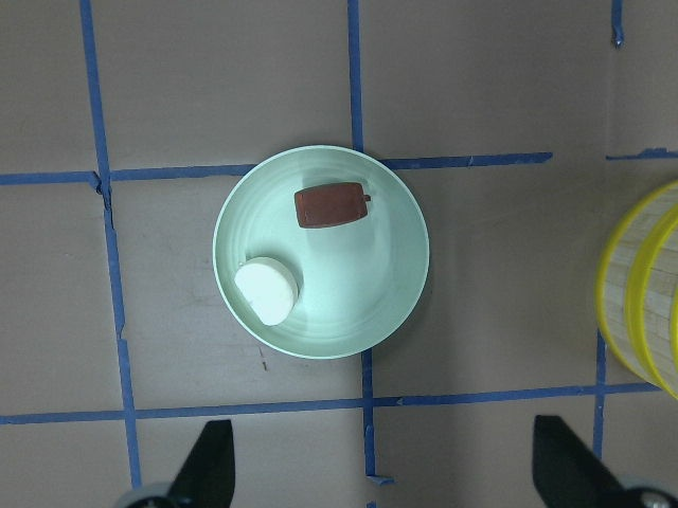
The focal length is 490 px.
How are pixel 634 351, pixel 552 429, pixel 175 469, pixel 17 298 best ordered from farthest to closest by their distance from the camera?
pixel 175 469 → pixel 17 298 → pixel 634 351 → pixel 552 429

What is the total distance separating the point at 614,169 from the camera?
1.551 ft

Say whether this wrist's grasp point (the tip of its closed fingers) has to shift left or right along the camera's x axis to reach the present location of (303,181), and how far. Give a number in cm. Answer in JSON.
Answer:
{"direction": "left", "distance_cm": 4.8}

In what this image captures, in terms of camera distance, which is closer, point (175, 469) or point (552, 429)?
point (552, 429)

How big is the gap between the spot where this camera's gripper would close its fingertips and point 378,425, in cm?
36.5

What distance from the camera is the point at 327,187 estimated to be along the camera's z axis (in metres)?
0.42

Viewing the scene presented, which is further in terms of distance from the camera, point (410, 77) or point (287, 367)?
point (287, 367)

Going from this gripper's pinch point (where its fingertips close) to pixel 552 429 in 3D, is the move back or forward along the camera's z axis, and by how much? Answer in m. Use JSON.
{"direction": "back", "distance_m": 0.025}

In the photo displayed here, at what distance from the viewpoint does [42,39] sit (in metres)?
0.44

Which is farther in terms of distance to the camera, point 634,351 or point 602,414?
point 602,414

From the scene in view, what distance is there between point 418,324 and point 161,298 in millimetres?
254

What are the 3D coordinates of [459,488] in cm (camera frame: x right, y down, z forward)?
(12.4, 24.6, 51.8)

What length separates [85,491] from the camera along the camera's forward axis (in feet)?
1.66

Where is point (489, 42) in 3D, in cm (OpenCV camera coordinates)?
(13.6, -19.6, 45.2)

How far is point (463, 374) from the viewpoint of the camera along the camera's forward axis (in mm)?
499

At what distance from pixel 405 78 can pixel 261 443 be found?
1.271 ft

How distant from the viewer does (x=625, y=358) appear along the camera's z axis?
1.545ft

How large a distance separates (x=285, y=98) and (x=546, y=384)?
385mm

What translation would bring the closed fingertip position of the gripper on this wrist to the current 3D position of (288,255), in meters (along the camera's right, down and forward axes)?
(-0.063, -0.058, 0.311)

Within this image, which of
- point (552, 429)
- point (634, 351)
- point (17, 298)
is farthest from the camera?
point (17, 298)

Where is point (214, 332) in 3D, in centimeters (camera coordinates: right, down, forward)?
(-12.6, 7.6, 48.5)

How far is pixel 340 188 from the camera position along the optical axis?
0.42m

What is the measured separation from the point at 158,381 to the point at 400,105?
35.9 centimetres

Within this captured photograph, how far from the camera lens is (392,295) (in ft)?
1.56

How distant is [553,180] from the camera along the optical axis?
1.551 feet

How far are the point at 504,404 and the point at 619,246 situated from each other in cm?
19.2

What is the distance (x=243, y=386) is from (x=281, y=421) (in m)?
0.05
